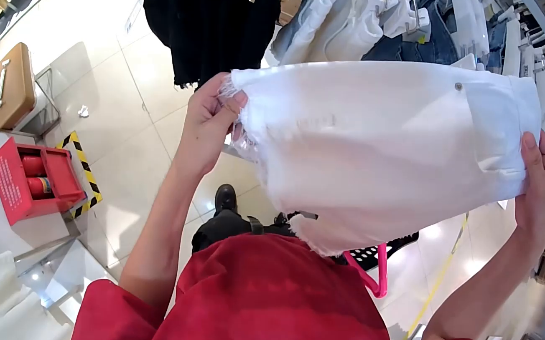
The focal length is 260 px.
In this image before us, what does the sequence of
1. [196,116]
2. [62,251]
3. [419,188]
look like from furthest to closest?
[62,251] > [196,116] > [419,188]

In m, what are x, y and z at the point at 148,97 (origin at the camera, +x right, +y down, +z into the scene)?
(-0.726, -0.454, 1.362)

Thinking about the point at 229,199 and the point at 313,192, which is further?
the point at 229,199

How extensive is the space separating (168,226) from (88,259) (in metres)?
1.48

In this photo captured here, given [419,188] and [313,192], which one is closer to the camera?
[419,188]

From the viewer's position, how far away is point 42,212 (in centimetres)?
87.6

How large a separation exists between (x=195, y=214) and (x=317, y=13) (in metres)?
1.33

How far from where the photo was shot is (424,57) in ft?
1.00

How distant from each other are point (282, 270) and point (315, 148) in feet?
0.64

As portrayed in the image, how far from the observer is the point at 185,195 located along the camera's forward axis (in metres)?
0.30

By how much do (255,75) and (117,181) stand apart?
1.42 metres

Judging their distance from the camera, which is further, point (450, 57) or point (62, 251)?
point (62, 251)

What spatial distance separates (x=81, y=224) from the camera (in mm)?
1277

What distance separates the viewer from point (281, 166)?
0.921 feet

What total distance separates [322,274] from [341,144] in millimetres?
231

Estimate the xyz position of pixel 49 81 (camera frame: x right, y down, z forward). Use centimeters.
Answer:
(-154.2, -70.3, 121.9)

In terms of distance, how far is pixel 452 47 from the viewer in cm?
24.6

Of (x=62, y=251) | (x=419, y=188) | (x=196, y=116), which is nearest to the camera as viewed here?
(x=419, y=188)

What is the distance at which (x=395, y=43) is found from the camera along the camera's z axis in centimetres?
38.9

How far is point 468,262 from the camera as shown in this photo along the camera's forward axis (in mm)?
1759

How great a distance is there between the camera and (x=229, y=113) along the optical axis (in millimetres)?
274

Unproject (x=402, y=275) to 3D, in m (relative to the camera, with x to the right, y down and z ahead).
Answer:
(0.926, 0.707, 1.521)

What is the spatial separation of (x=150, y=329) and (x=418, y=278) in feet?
6.36
